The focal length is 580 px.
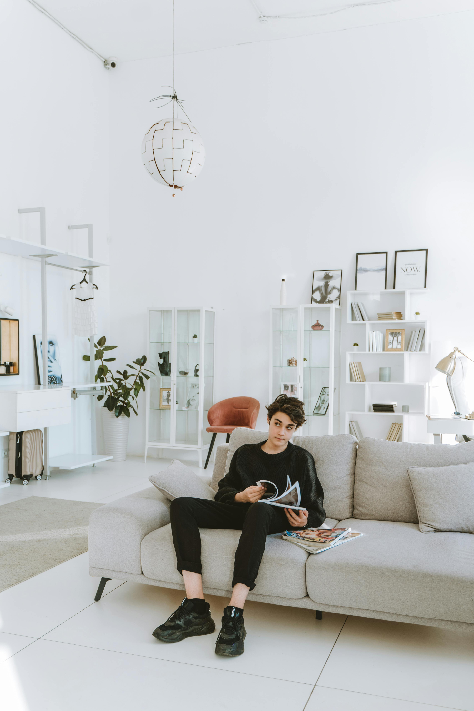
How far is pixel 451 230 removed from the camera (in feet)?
18.2

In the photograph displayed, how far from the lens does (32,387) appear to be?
5.18 metres

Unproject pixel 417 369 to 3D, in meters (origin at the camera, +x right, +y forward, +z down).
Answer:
(1.77, 5.68, 0.14)

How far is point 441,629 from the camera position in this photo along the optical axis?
8.29 ft

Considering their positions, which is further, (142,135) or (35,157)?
(142,135)

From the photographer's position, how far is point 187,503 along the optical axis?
2.62 meters

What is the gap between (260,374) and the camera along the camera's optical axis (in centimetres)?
630

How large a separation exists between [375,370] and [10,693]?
453 centimetres

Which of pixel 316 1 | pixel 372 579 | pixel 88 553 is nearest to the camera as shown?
pixel 372 579

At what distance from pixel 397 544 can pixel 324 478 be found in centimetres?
60

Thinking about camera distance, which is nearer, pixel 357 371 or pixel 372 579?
pixel 372 579

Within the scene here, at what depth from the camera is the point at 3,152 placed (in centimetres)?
529

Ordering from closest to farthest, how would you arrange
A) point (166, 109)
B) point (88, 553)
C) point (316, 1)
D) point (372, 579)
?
point (372, 579), point (88, 553), point (316, 1), point (166, 109)

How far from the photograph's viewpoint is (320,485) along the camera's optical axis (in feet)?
9.11

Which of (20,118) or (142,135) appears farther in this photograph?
(142,135)

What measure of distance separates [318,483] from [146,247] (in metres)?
4.65

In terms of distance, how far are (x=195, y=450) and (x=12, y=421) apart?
2.34 m

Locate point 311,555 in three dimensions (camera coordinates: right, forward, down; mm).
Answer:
(314, 2441, 846)

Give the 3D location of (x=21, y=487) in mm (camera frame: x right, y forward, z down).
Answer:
(-1961, 5270, 1199)

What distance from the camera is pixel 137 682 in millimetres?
2098

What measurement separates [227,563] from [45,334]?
358cm

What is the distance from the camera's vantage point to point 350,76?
19.6 feet

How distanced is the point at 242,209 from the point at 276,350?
1649 mm
